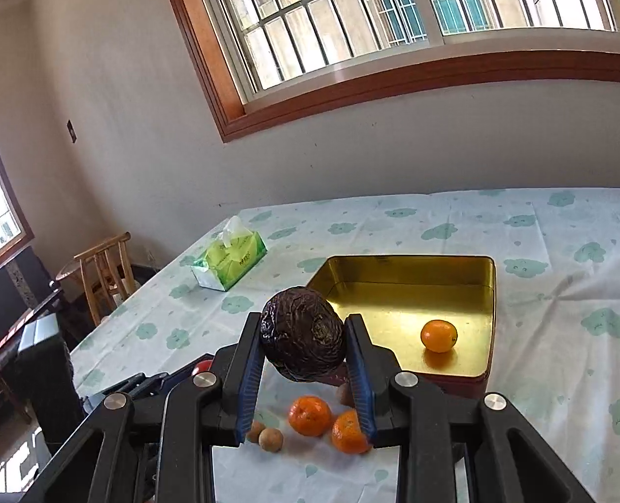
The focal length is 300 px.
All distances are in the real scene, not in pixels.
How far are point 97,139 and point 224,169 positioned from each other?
1318 millimetres

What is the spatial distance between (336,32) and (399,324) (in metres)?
0.93

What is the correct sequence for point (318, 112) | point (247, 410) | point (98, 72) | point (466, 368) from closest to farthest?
point (247, 410) < point (466, 368) < point (318, 112) < point (98, 72)

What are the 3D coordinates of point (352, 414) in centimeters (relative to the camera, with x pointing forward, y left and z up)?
(24.3, -3.9, -14.7)

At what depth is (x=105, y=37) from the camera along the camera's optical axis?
3.408 feet

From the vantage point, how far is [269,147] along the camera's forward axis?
946mm

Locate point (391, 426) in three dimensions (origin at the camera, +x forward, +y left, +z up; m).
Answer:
(0.066, -0.021, -0.045)

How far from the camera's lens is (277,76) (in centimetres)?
99.9

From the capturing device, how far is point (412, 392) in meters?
0.07

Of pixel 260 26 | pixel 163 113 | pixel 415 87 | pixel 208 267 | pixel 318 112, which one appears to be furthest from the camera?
pixel 163 113

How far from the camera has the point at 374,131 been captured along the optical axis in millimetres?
737

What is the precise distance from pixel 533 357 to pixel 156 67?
1463 millimetres

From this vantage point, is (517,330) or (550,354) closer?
(550,354)

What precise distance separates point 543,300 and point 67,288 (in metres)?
2.86

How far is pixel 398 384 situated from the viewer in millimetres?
76

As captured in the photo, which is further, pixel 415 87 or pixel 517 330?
pixel 415 87

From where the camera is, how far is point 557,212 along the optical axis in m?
0.41

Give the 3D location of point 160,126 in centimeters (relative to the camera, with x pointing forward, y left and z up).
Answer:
(118.4, 68.4, 57.0)

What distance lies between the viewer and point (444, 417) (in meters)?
0.06

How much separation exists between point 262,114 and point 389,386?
37.03 inches

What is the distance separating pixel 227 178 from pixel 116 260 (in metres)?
0.70

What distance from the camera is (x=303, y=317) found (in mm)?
109

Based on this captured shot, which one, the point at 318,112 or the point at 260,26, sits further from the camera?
the point at 260,26
